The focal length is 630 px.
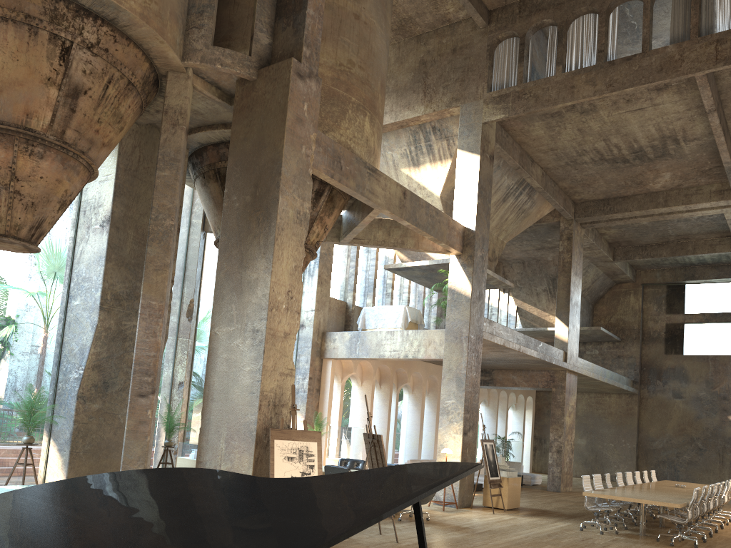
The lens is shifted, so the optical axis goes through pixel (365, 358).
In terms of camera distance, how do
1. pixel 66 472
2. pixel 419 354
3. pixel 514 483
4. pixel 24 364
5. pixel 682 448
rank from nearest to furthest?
pixel 66 472 < pixel 514 483 < pixel 419 354 < pixel 682 448 < pixel 24 364

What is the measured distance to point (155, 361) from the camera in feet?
27.4

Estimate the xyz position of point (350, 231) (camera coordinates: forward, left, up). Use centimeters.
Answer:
(1340, 33, 272)

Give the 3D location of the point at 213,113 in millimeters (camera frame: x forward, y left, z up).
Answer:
(10124, 2448, 3955)

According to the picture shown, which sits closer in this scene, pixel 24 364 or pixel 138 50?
pixel 138 50

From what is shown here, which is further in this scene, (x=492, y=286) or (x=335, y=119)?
(x=492, y=286)

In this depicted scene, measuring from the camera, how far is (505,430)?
26.2 m

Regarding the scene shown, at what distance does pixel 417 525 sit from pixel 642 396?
28.5 metres

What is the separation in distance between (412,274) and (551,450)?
7171 mm

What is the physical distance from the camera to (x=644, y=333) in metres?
27.7

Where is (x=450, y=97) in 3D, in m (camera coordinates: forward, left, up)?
(15.10, -2.05, 6.29)

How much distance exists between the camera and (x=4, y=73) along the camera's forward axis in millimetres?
7372

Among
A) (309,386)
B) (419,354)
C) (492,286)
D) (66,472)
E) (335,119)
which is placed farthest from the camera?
(492,286)

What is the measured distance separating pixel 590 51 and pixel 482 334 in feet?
21.4

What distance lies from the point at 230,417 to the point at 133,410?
130 cm

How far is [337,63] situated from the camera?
1088cm

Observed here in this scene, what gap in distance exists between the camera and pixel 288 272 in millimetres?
8350

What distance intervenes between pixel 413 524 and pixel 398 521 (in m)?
0.32

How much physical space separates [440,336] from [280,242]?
7.31 metres

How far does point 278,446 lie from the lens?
772 cm

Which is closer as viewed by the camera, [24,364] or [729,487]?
[729,487]

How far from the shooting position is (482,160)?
14.5 metres

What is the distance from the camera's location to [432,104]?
15.4 metres
